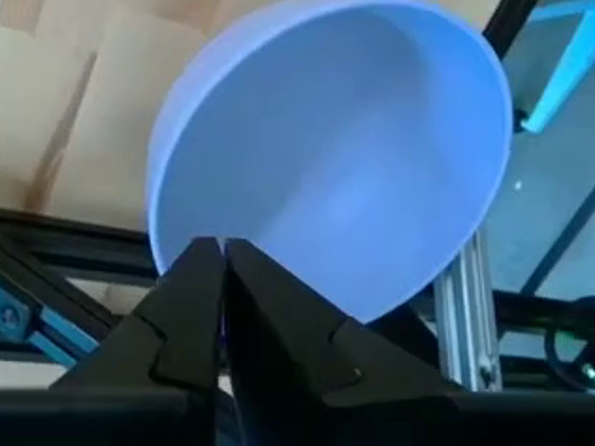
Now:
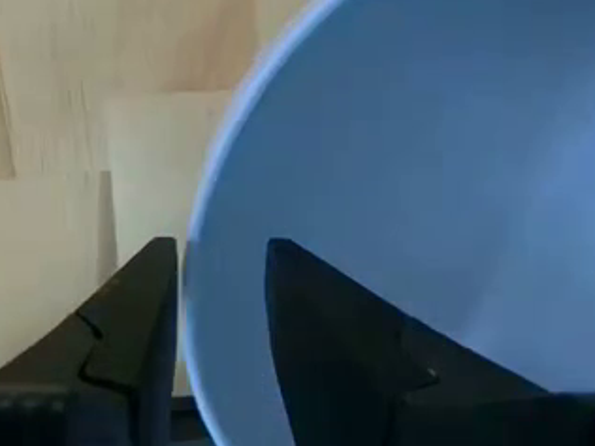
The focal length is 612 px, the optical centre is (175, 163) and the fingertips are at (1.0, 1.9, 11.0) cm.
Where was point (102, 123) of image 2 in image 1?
[106, 20]
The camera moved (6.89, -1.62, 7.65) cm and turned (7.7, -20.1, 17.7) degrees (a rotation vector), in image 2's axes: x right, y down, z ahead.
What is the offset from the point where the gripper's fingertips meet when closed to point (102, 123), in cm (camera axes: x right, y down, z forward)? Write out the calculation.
Match in image 1: (106, 20)
Lens distortion: small
With the camera's turn undone = (106, 20) rotated by (-7.7, 20.1, -17.7) degrees = (292, 97)
Disparity in x = 292 − 102 = 190 px
Pixels from centre = 292 − 175 = 117 px
Depth = (focal length × move right − pixels from centre × move ahead) ÷ disparity = (612 × 6.89 − 117 × 7.65) ÷ 190 = (4216.68 − 895.05) ÷ 190 = 3321.63 ÷ 190 = 17.5 cm
Right of the camera = (x − centre x) × depth ÷ focal length = (102 − 175) × 17.5 ÷ 612 = -2.1 cm
Down from the camera = (y − centre y) × depth ÷ focal length = (123 − 163) × 17.5 ÷ 612 = -1.1 cm
Offset = (right, down, depth) − fingertips = (-2.1, -1.1, 17.5) − (1.0, 1.9, 11.0) = (-3.1, -3.0, 6.5) cm
Between the fingers? no
